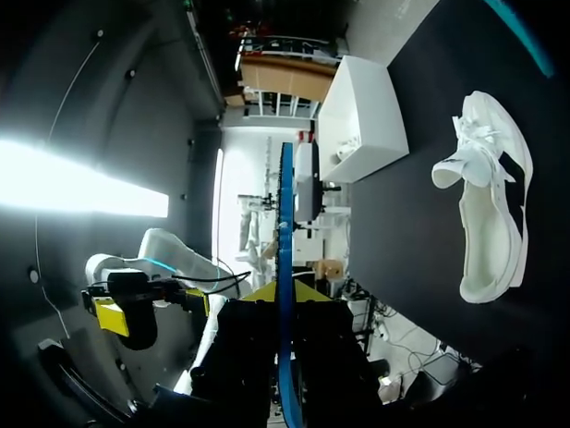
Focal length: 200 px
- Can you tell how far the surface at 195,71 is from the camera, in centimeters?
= 282.6
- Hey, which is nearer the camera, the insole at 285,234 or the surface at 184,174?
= insole at 285,234
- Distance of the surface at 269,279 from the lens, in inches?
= 72.5
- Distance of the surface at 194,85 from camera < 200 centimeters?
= No.
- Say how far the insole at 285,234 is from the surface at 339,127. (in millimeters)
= 765
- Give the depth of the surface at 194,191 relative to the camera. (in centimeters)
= 468.3
